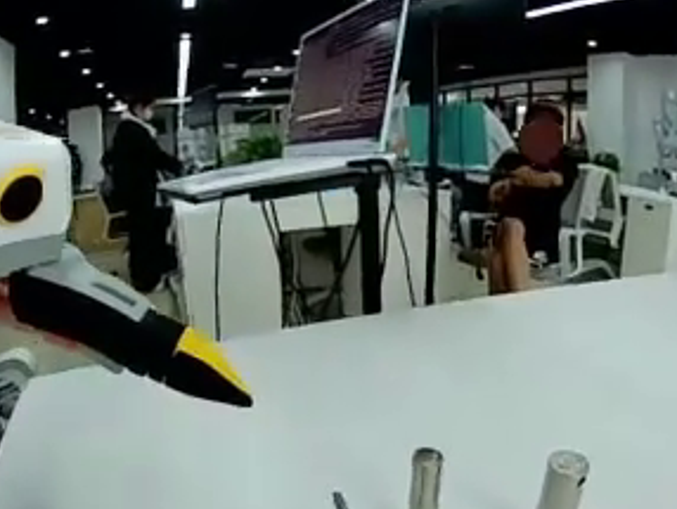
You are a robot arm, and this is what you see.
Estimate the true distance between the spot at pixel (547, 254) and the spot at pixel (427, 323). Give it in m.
1.812 m.

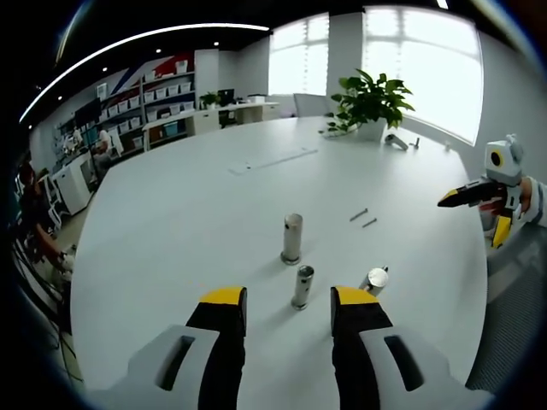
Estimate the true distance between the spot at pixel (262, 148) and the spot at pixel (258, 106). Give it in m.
2.835 m.

